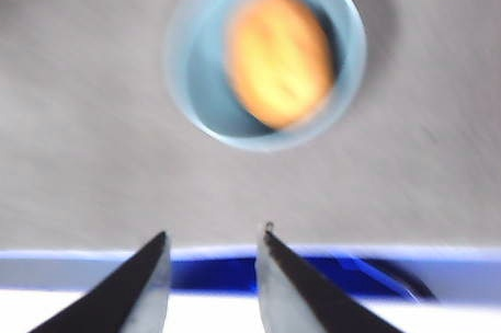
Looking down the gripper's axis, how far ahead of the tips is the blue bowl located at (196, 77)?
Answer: Roughly 210 millimetres
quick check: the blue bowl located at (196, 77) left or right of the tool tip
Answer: Left
